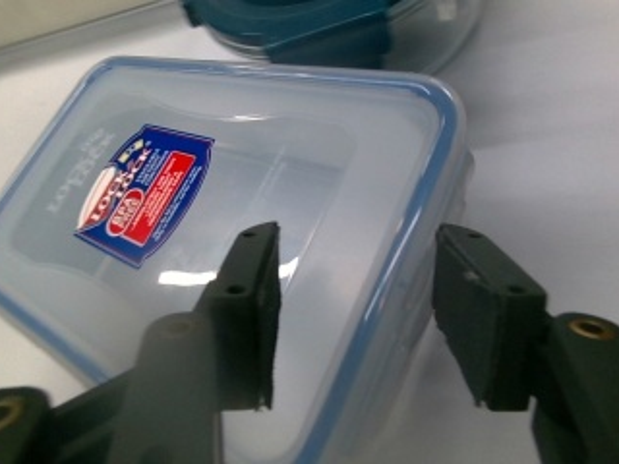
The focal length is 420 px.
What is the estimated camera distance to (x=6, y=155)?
345mm

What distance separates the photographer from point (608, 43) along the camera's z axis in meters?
0.173

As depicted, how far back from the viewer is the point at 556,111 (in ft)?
0.560

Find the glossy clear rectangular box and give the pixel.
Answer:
(202, 240)

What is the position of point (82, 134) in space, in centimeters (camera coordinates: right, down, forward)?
(-10.0, -4.3, 18.6)

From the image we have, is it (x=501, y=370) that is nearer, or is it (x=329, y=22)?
(x=501, y=370)

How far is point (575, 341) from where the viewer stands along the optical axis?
62 mm

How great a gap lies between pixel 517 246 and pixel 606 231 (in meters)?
0.030

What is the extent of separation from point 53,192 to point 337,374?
0.143 meters

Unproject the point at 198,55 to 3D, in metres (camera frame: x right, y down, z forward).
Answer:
(-0.078, -0.124, 0.296)

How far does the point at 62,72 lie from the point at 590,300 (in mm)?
414

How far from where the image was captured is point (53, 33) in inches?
15.81

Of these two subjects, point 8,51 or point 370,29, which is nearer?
point 370,29

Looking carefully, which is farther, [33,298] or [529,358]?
[33,298]

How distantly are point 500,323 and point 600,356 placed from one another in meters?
0.014

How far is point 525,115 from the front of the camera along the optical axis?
17.6cm

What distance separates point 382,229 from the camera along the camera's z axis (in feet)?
0.361

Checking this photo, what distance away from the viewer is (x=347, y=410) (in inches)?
4.28
